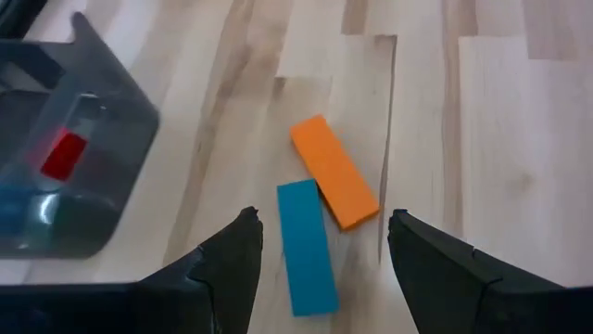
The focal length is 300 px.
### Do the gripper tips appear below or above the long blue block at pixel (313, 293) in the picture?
Above

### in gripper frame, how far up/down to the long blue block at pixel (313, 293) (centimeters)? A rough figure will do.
Down by 6cm

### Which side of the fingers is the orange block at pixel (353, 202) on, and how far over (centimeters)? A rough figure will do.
Right by 2cm

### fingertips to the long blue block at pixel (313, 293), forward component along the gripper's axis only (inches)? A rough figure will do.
Approx. 1in

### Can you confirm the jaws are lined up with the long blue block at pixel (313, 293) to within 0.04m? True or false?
False

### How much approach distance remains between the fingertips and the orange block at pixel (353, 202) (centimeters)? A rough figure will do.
Approx. 6cm

